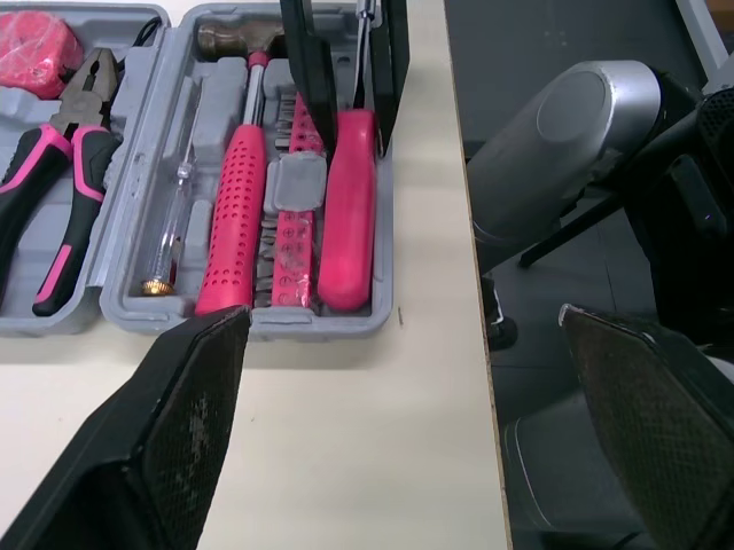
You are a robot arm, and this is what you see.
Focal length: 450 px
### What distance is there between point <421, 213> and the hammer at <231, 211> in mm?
It comes to 90 millimeters.

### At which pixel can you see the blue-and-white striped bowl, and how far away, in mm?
I can't answer that: there isn't a blue-and-white striped bowl in the photo.

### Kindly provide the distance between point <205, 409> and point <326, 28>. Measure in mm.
The distance is about 249 millimeters.

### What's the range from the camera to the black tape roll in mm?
I don't see the black tape roll anywhere in the frame.

